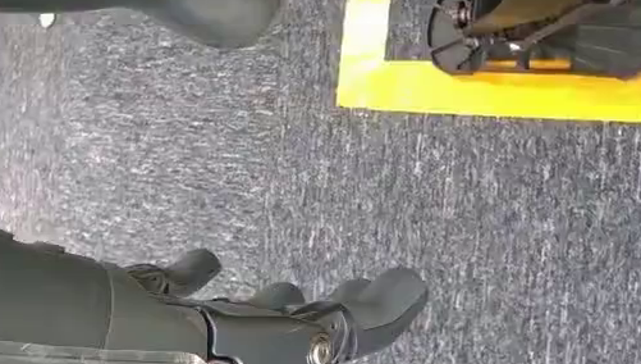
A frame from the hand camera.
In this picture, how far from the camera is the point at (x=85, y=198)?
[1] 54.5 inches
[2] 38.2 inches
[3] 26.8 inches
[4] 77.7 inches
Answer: [2]
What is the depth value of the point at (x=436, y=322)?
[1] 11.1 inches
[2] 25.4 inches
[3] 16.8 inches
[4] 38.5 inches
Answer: [2]
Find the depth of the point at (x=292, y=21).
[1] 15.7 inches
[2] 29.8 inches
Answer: [2]
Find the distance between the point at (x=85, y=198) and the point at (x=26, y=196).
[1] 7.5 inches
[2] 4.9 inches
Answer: [1]
